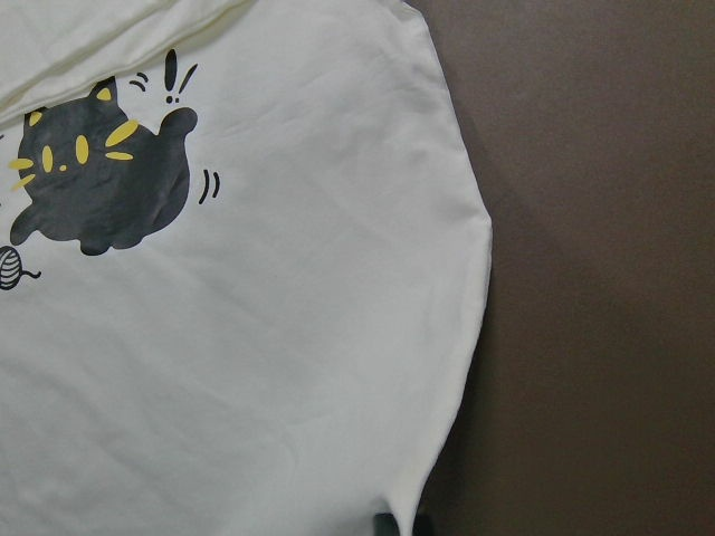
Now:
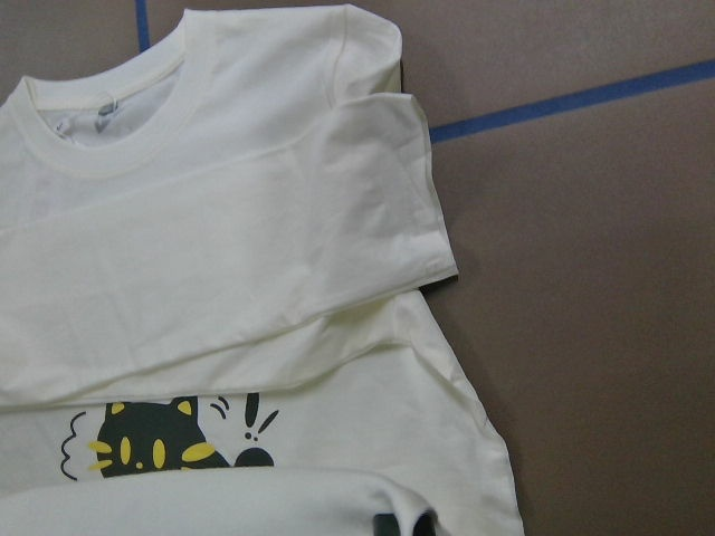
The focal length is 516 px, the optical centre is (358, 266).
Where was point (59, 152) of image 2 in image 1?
out of view
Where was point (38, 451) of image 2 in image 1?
out of view
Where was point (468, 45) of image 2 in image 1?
out of view
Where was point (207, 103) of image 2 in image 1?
out of view
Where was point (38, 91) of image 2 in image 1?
out of view
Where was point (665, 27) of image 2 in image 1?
out of view
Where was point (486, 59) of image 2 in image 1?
out of view
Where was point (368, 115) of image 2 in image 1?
out of view
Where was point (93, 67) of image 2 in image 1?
out of view
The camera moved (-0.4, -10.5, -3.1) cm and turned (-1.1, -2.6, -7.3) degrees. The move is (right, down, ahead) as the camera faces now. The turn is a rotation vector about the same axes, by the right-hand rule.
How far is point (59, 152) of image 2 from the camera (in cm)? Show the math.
Match in image 1: out of view, so can't triangulate
Estimated depth ≈ 42.4 cm
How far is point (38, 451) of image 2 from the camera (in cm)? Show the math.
Match in image 1: out of view, so can't triangulate
Estimated depth ≈ 40.5 cm
